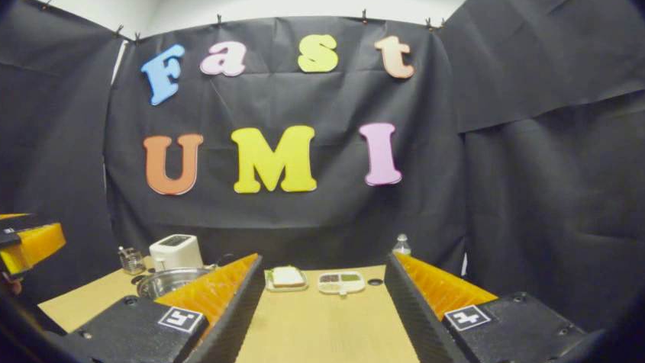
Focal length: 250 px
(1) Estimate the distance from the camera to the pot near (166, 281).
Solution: 48.3 centimetres.
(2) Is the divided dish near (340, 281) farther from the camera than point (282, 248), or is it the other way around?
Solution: Point (282, 248).
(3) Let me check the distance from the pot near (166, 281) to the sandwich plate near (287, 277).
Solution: 42.5 centimetres.
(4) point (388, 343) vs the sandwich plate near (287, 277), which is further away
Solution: The sandwich plate near (287, 277).
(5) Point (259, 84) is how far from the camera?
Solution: 105.2 centimetres.
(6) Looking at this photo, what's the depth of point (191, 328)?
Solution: 6.3 centimetres.
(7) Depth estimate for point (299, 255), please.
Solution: 104.8 centimetres.
